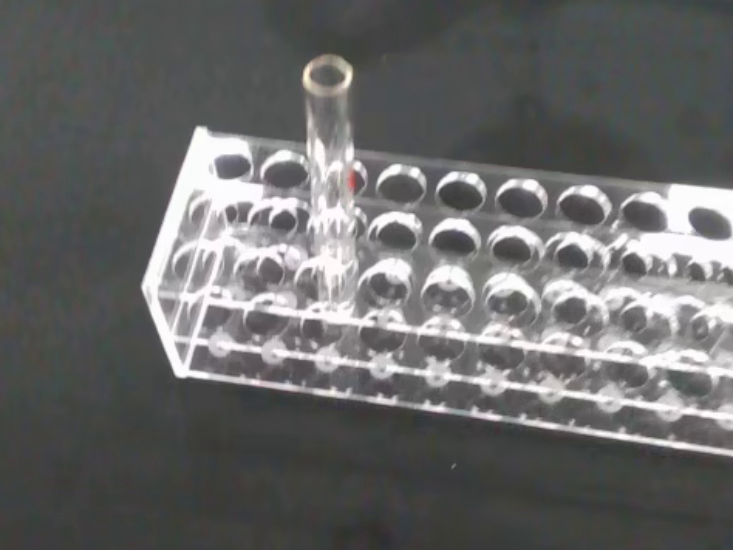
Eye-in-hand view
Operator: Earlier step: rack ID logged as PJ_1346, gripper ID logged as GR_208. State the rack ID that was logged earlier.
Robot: PJ_1346
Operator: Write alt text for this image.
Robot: Single glass test tube in a clear multi-hole rack on a dark surface.
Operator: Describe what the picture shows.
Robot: A clear glass test tube stands in a transparent plastic rack with rows of round holes, on a dark surface.
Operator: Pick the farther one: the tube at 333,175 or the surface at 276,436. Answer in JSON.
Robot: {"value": "surface at 276,436"}
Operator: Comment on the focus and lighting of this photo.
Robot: The photo is somewhat soft and grainy, with bright highlights glaring off the clear plastic.
